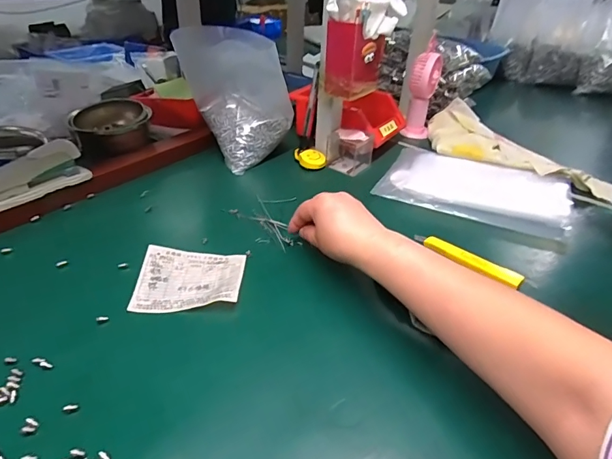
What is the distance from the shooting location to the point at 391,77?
0.927m

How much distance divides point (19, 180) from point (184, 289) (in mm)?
268

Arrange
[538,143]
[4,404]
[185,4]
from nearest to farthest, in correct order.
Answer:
1. [4,404]
2. [185,4]
3. [538,143]

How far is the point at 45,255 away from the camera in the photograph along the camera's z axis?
0.481 metres

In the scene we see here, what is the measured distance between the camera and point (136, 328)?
396mm

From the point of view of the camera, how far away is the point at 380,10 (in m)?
0.562

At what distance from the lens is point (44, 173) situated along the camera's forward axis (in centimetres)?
53.6

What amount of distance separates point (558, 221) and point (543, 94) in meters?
0.878

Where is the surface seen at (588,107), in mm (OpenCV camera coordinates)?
(751, -323, 1110)

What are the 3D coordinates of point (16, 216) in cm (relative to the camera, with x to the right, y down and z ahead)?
(-36.0, -1.6, 52.0)

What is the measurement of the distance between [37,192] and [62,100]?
229mm

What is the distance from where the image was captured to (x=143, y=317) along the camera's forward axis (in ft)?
1.333

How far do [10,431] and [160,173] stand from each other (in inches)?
16.62

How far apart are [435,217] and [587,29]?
1142 millimetres

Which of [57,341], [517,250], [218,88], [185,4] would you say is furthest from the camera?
[185,4]

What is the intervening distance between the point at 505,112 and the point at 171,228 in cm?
119.3

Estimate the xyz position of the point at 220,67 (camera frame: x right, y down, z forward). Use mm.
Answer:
(-128, -244, 629)

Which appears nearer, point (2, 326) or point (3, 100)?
point (2, 326)

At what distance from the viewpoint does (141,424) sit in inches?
12.64

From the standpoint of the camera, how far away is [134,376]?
0.357 metres

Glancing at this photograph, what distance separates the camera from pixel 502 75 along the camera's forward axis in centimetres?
128.2

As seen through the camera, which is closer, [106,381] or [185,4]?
[106,381]

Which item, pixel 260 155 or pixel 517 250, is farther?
pixel 260 155
